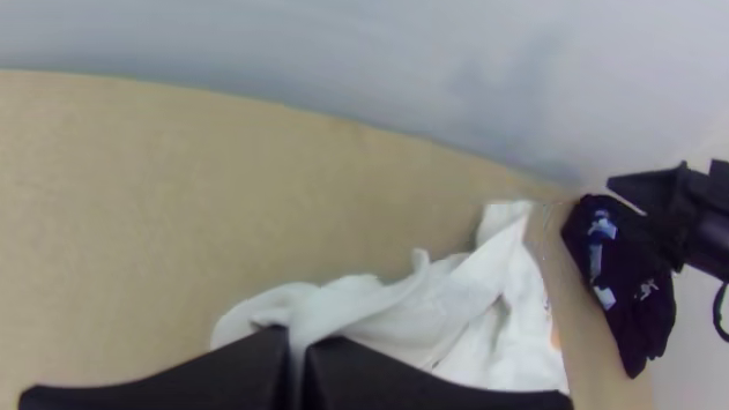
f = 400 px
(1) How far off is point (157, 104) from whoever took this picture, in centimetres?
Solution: 33.7cm.
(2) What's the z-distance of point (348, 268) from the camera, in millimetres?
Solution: Maybe 349mm.
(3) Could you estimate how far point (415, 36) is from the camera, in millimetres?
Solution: Depth: 414mm.
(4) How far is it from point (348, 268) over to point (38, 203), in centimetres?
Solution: It comes to 26.9cm.
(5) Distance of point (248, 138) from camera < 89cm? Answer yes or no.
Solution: yes
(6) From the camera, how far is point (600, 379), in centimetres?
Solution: Maybe 46.9cm.
